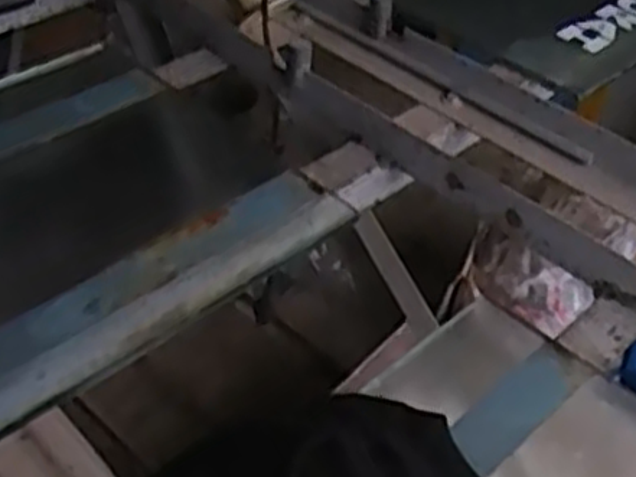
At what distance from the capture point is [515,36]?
122.3 centimetres

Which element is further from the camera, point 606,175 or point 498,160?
point 498,160

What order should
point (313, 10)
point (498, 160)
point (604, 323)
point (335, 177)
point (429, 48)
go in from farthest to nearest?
point (498, 160) > point (313, 10) > point (429, 48) > point (335, 177) > point (604, 323)

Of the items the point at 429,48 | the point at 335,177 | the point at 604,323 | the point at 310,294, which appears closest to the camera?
the point at 604,323

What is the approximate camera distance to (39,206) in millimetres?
1861

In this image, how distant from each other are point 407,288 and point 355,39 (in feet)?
1.137

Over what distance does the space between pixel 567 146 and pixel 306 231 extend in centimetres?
30.6

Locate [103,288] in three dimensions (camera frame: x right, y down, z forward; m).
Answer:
(-0.183, 0.043, 0.817)

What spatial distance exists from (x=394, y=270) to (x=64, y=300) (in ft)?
1.857

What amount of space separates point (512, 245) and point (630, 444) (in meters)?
0.442

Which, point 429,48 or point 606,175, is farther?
point 429,48

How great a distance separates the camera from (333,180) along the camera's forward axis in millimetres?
964

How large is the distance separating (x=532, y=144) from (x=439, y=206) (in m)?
1.479

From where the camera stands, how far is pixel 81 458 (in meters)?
1.265

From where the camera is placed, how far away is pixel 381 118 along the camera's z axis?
3.300 feet

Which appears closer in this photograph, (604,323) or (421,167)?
(604,323)

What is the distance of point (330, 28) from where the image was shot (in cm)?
125.8

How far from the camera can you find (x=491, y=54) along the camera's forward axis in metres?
1.190

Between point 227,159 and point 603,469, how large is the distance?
0.885 m

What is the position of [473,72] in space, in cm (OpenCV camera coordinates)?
(18.4, -19.6, 109.7)

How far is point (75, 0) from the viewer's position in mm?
1394

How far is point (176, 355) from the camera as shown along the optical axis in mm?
1934

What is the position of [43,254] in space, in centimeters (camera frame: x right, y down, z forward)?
(-55.0, 3.1, 192.4)
